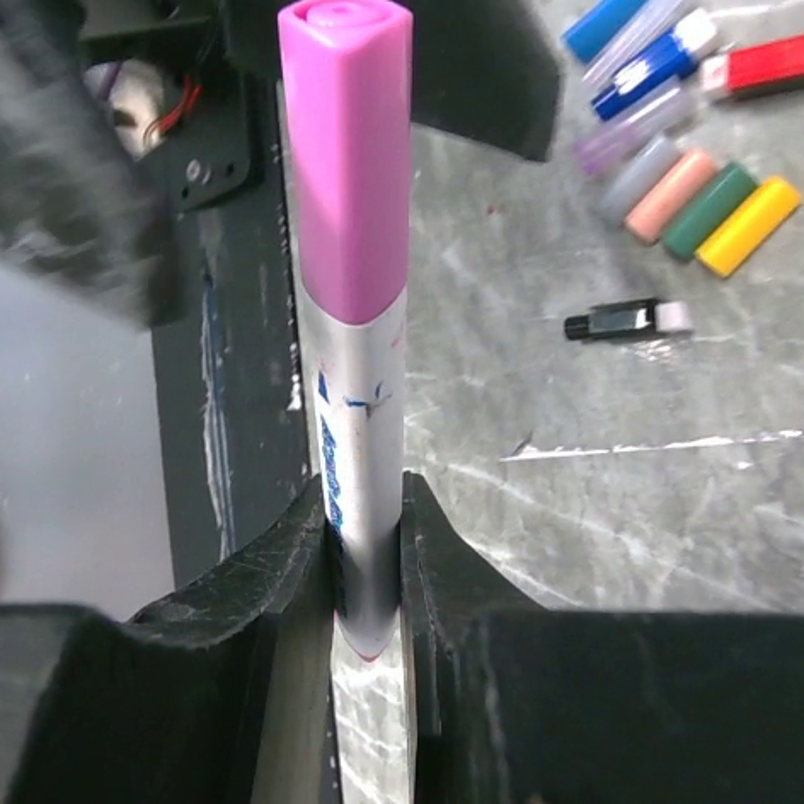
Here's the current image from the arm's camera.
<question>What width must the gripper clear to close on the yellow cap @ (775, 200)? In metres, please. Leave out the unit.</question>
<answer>0.012</answer>
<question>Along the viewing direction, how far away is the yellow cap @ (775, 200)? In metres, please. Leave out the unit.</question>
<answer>0.197</answer>
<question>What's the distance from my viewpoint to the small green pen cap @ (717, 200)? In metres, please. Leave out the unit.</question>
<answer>0.206</answer>
